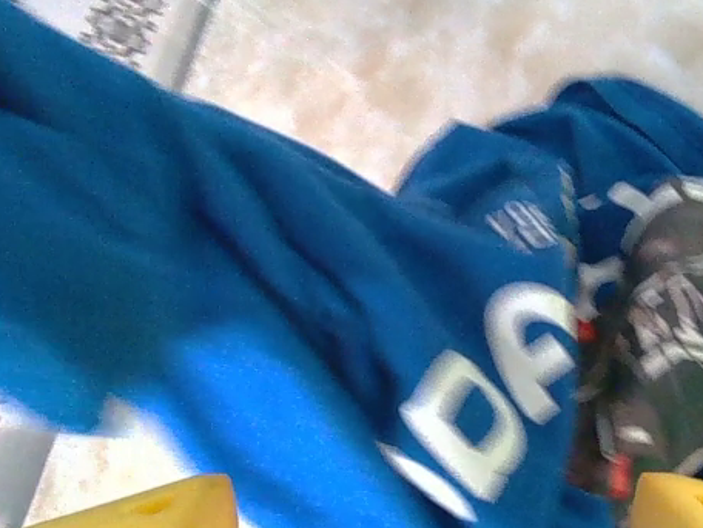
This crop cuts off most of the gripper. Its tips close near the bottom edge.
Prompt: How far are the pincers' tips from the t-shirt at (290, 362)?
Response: 4.8 centimetres

